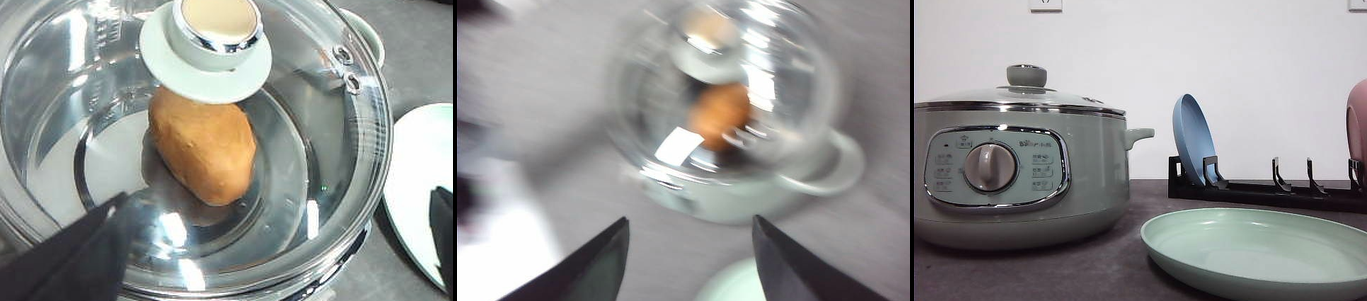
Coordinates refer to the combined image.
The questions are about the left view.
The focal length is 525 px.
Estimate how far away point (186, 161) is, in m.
0.337
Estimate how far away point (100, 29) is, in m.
0.355
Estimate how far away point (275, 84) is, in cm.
41.7
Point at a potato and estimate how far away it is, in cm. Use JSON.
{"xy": [207, 148], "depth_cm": 32.6}
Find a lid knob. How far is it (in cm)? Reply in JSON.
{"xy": [214, 26], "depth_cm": 25.6}
